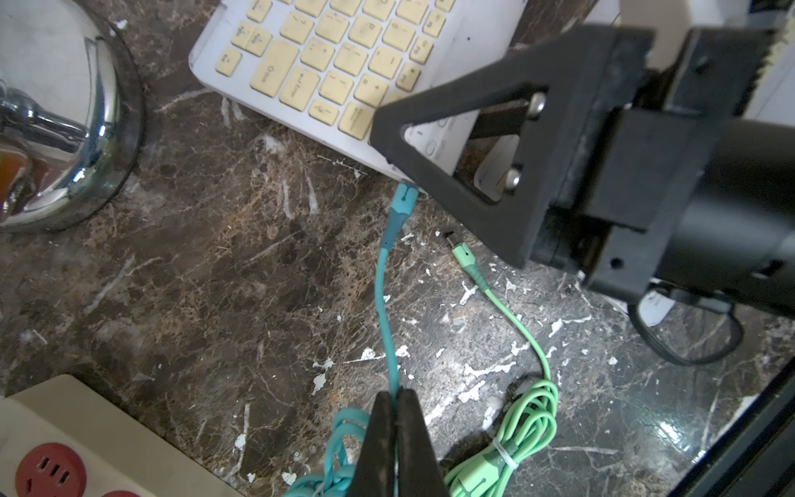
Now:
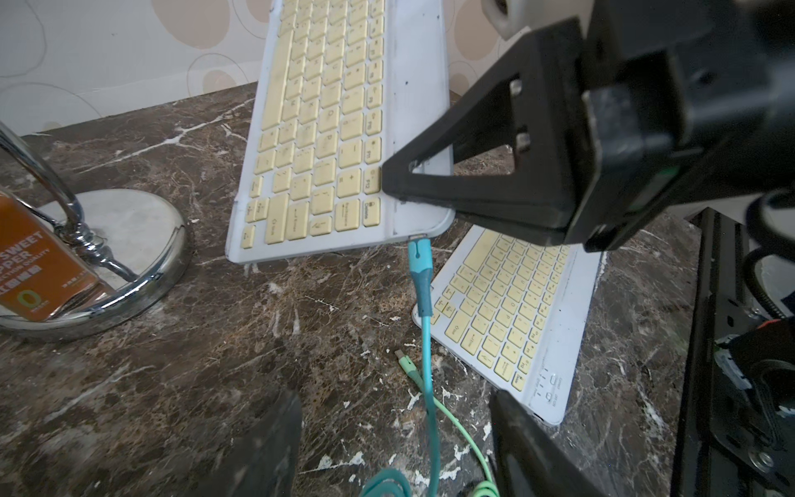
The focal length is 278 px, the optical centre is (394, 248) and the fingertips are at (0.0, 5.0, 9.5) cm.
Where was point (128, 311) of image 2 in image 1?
[102, 189]
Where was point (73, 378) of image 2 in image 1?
[86, 272]
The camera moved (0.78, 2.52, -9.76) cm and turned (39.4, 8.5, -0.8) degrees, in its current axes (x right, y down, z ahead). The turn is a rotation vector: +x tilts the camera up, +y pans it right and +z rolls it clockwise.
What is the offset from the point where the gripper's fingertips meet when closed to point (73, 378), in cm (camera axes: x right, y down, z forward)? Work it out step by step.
In image 1: (86, 272)
Lens distortion: small
Without the rotation = (86, 272) rotated by (-39.4, -8.5, 0.8) degrees = (-217, 560)
Disparity in x = -217 - 73 = -290 px
Pixels from centre = -217 - 394 = -611 px
Depth = (focal length · move right - pixels from centre · move ahead) / disparity = (278 · 0.78 - (-611) · (-9.76)) / (-290) = (216.84 - 5963.36) / (-290) = -5746.52 / (-290) = 19.8 cm
Right of the camera ≈ -23.0 cm
Down from the camera ≈ 8.7 cm
Offset = (right, down, depth) - fingertips = (-23.0, 8.7, 19.8) - (0.0, 5.0, 9.5) = (-23.0, 3.7, 10.3) cm
Between the fingers? no
